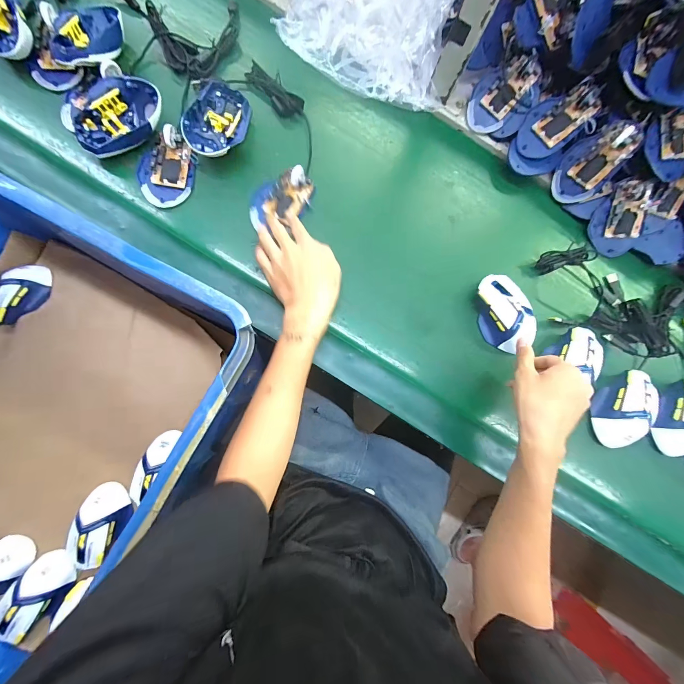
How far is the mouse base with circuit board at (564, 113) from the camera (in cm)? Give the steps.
Endpoints: (518, 151), (600, 94)
Real span ~ 14.8 cm
Apparent span = sqrt((600 - 518)**2 + (151 - 94)**2) = 100 px
Focal length ~ 300 px
Distance from the camera = focal length * real span / apparent span = 300 * 14.8 / 100 = 44.4 cm
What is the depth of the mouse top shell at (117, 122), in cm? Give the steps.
Endpoints: (73, 118), (159, 118)
Real span ~ 11.8 cm
Apparent span = 159 - 73 = 86 px
Distance from the camera = focal length * real span / apparent span = 300 * 11.8 / 86 = 41.2 cm
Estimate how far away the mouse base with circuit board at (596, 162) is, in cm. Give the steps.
Endpoints: (630, 120), (558, 203)
Real span ~ 16.5 cm
Apparent span = sqrt((630 - 558)**2 + (203 - 120)**2) = 110 px
Distance from the camera = focal length * real span / apparent span = 300 * 16.5 / 110 = 45.0 cm
